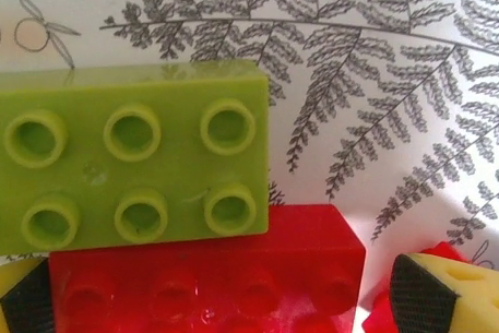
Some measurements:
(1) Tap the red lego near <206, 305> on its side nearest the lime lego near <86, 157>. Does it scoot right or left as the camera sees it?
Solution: right
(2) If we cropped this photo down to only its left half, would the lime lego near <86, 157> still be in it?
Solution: yes
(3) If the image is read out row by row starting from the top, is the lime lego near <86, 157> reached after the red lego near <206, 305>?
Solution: no
